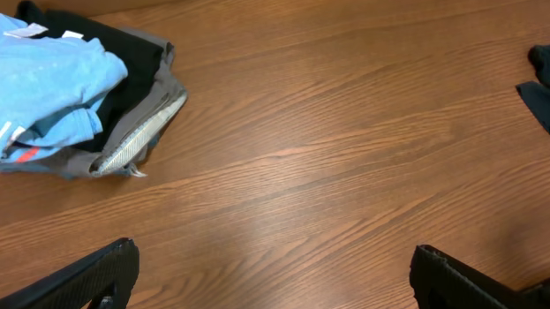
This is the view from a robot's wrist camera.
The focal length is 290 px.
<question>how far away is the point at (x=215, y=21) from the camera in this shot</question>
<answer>The picture puts the point at (x=215, y=21) at a depth of 23.6 in.</answer>
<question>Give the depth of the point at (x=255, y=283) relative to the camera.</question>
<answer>Measured from the camera, the point at (x=255, y=283) is 18.7 in away.</answer>
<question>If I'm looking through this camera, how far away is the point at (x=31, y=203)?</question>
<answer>The picture puts the point at (x=31, y=203) at a depth of 18.5 in.</answer>
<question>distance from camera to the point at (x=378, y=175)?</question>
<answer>From the viewpoint of this photo, the point at (x=378, y=175) is 21.5 in away.</answer>
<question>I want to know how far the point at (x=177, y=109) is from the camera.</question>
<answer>The camera is separated from the point at (x=177, y=109) by 20.6 in.</answer>
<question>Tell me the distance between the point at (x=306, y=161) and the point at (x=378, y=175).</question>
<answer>Measured point to point, the point at (x=306, y=161) and the point at (x=378, y=175) are 5.5 in apart.</answer>
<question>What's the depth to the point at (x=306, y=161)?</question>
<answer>The point at (x=306, y=161) appears at a camera distance of 21.2 in.</answer>
